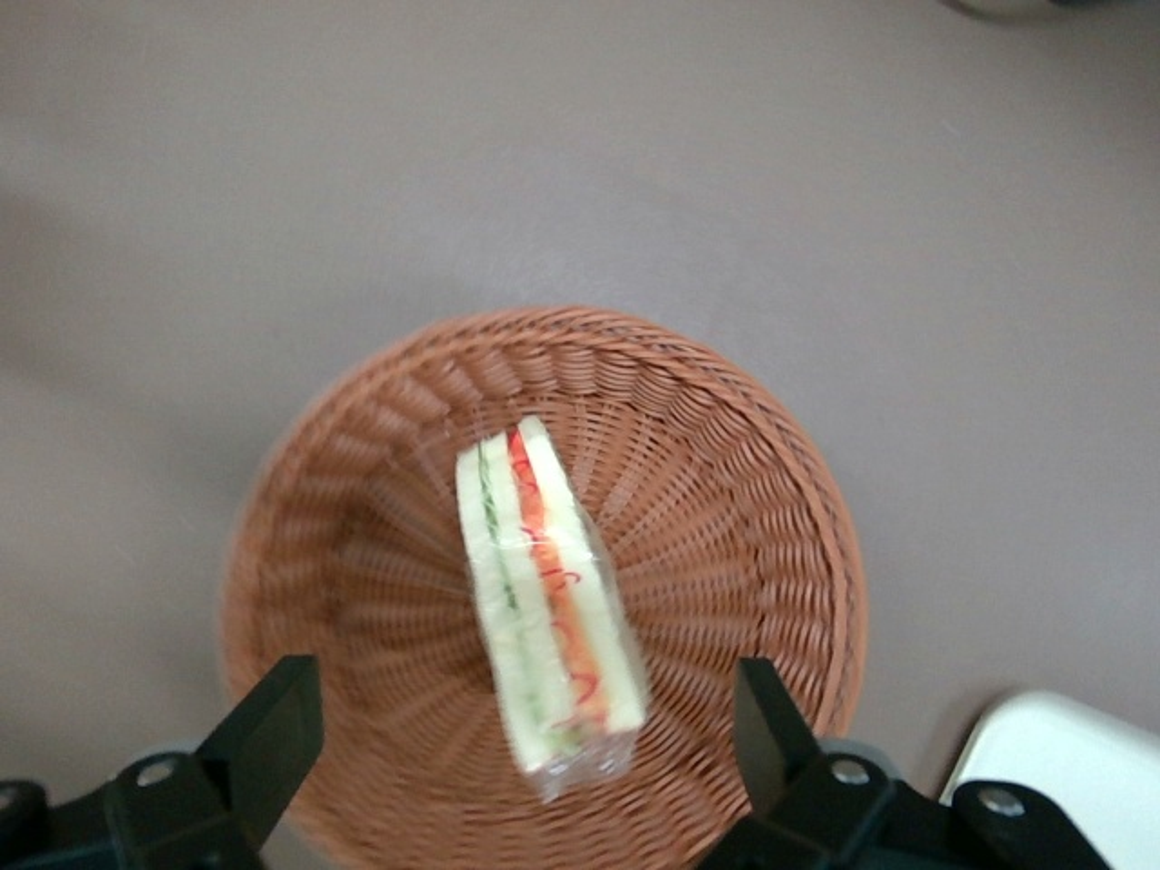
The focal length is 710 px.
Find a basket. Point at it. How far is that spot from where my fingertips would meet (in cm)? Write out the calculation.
Where the fingertips would meet: pixel (532, 669), depth: about 16.3 cm
Basket: pixel (711, 497), depth: about 35.9 cm
Ahead = object depth - fingertip depth = 35.9 - 16.3 = 19.6 cm
Right of the fingertips: about 7.7 cm
Down from the fingertips: about -2.5 cm
Total distance = sqrt(ahead^2 + right^2 + down^2) = sqrt(19.6^2 + 7.7^2 + (-2.5)^2) = 21.2 cm
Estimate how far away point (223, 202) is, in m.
0.351
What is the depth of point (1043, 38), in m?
0.366
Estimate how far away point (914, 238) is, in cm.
37.0
